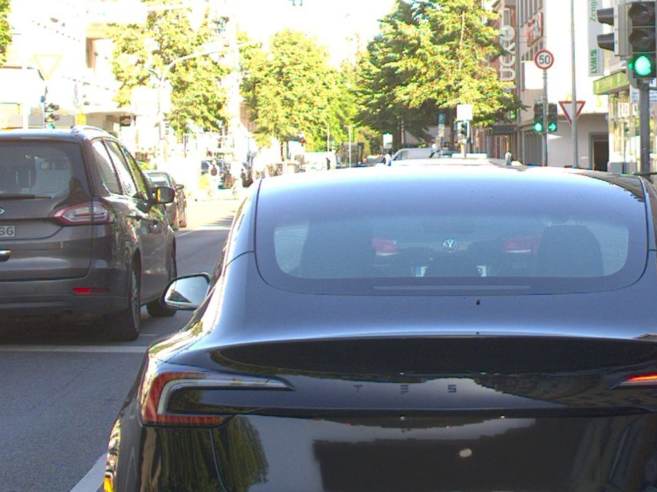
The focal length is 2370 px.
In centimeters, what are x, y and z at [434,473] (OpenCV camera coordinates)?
(25, 53, 557)

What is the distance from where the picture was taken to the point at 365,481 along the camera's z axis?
5.56 metres

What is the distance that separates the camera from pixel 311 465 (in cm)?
561

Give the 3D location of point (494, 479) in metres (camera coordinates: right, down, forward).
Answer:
(0.39, 0.55, 5.61)

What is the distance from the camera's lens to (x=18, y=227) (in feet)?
58.5

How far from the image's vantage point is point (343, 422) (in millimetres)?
5699

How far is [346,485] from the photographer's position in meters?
5.36

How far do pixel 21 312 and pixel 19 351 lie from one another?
1.64ft

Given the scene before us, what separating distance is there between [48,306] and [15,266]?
378 mm

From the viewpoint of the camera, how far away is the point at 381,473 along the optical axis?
18.3ft

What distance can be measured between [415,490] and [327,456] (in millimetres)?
237

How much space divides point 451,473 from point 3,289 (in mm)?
12510

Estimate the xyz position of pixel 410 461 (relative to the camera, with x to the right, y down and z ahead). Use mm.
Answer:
(194, 508, 5621)

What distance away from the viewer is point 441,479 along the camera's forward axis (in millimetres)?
5608

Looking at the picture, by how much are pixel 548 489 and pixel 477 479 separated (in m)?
0.17

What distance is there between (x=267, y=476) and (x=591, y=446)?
76 cm

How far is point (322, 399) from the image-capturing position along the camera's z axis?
18.7 ft

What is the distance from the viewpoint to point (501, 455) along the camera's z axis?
18.3 feet
